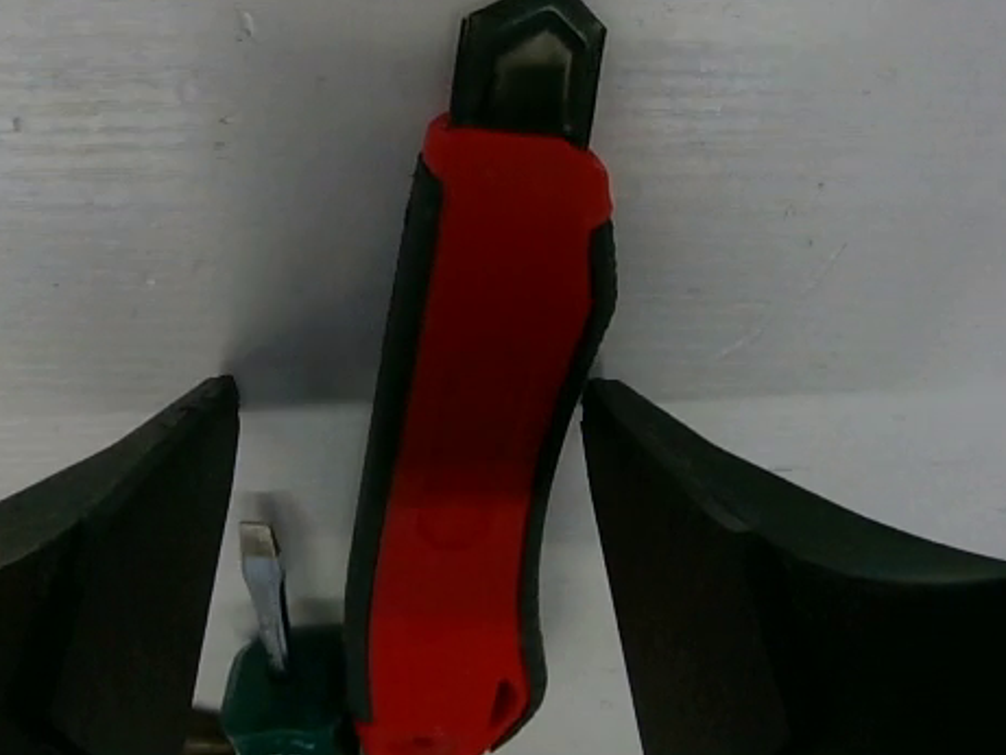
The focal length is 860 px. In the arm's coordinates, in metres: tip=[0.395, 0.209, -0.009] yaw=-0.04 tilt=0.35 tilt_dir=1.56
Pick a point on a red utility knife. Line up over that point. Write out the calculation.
Red utility knife: at (485, 439)
Where the gripper would land: (407, 404)
Error right in the picture ≈ 0.013 m
Error up in the picture ≈ 0.005 m (as if seen from straight overhead; perspective puts the point's pixel below the landing spot)
Picture right, in the arm's axes = (cos(yaw), sin(yaw)) = (cos(-0.04), sin(-0.04)) = (0.999, -0.040)
Picture up, in the arm's axes = (-sin(yaw), cos(yaw)) = (0.040, 0.999)
Move = error right × picture right + error up × picture up = 0.013 × (0.999, -0.040) + 0.005 × (0.040, 0.999) = (0.013, 0.004) m
New position = tip + move = (0.395, 0.209) + (0.013, 0.004) = (0.408, 0.213) m
Distance to move = √(0.013² + 0.004²) = 0.014 m
Lined up before the move (within 0.02 m)? 0.014 < 0.02, so yes
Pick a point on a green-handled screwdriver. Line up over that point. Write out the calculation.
Green-handled screwdriver: at (282, 734)
Where the gripper would land: (407, 404)
Error right in the picture ≈ -0.024 m
Error up in the picture ≈ -0.066 m
Picture right, in the arm's axes = (cos(yaw), sin(yaw)) = (cos(-0.04), sin(-0.04)) = (0.999, -0.040)
Picture up, in the arm's axes = (-sin(yaw), cos(yaw)) = (0.040, 0.999)
Move = error right × picture right + error up × picture up = -0.024 × (0.999, -0.040) + (-0.066) × (0.040, 0.999) = (-0.027, -0.065) m
New position = tip + move = (0.395, 0.209) + (-0.027, -0.065) = (0.368, 0.144) m
Distance to move = √((-0.027)² + (-0.065)²) = 0.070 m
Lined up before the move (within 0.02 m)? 0.070 ≥ 0.02, so no
